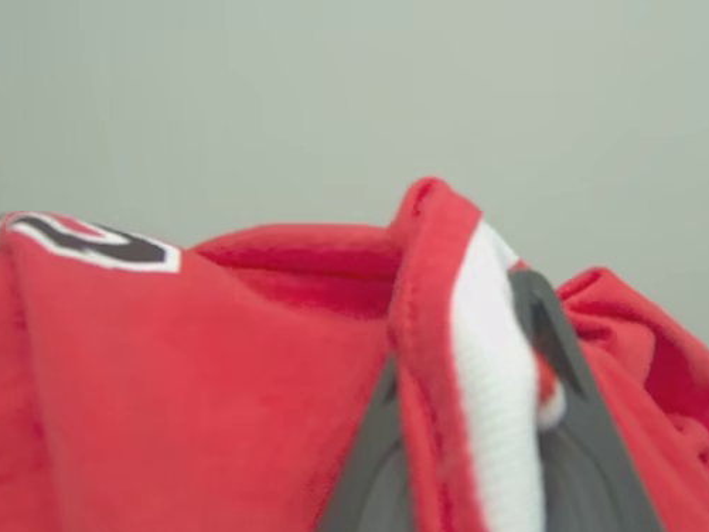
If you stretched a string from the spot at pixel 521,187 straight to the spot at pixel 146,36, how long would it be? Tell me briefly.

37.2 cm or so.

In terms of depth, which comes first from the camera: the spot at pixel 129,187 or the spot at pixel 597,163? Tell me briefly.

The spot at pixel 597,163 is closer.

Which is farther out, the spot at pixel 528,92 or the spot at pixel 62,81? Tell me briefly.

The spot at pixel 62,81.

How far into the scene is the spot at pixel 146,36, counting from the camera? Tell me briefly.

That's 68.3 cm.

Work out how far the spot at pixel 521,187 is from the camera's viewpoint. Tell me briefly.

About 60.9 cm.

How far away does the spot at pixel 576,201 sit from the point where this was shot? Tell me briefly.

59.6 cm from the camera.

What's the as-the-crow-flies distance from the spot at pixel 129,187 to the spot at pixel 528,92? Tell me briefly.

It comes to 42.3 cm.

